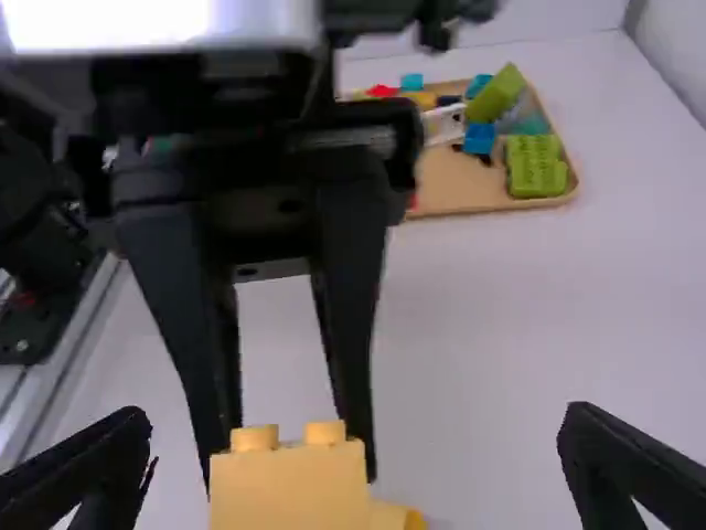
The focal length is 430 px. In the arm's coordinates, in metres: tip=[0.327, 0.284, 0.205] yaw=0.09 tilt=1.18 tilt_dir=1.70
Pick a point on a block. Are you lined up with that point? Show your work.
Block: pixel (289, 490)
Where the gripper would land if it went straight down: (359, 434)
Offset right in the picture ≈ -0.015 m
Offset up in the picture ≈ -0.012 m
Picture right, in the arm's axes = (cos(yaw), sin(yaw)) = (cos(0.09), sin(0.09)) = (0.996, 0.090)
Picture up, in the arm's axes = (-sin(yaw), cos(yaw)) = (-0.090, 0.996)
Move = offset right * picture right + offset up * picture up = -0.015 * (0.996, 0.090) + (-0.012) * (-0.090, 0.996) = (-0.014, -0.013) m
Target = tip + move = (0.327, 0.284) + (-0.014, -0.013) = (0.313, 0.271) m
Distance to move = sqrt((-0.014)^2 + (-0.013)^2) = 0.019 m
Lined up (within 0.02 m)? 0.019 < 0.02, so yes
